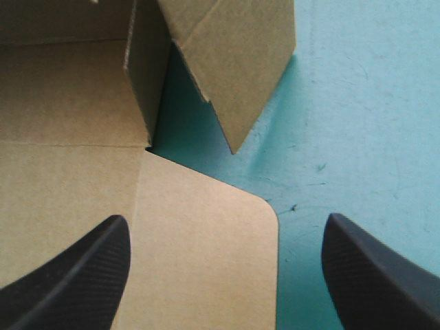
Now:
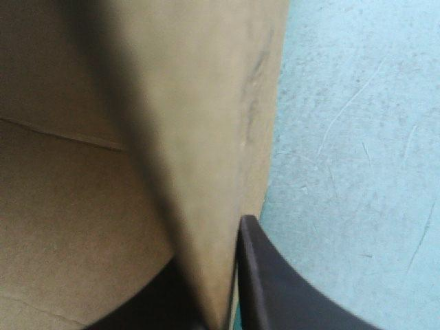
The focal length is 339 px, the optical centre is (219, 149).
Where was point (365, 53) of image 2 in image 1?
out of view
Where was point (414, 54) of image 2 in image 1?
out of view
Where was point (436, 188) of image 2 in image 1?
out of view
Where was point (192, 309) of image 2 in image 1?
on the gripper
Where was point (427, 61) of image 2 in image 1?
out of view
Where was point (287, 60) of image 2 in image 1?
out of view
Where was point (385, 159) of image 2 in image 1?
out of view
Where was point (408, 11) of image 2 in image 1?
out of view
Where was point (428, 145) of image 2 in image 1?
out of view
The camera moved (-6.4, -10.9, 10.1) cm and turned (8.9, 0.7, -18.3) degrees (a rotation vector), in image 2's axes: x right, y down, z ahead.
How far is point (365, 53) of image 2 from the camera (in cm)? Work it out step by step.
In image 1: out of view, so can't triangulate
Depth by eye ~ 25.5 cm
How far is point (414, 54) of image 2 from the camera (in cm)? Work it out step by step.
In image 1: out of view, so can't triangulate
Depth by eye ~ 25.0 cm
